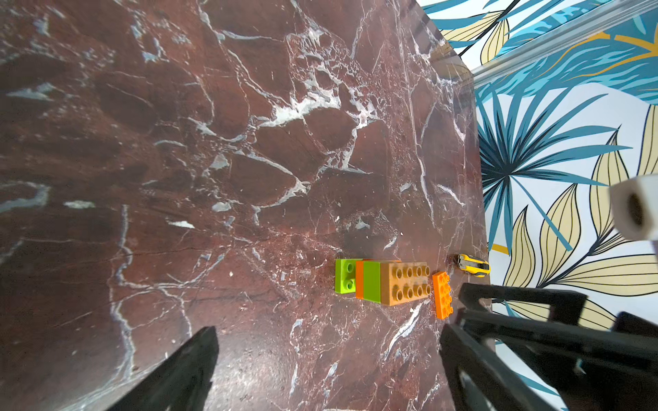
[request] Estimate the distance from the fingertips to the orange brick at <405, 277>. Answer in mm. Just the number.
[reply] 126
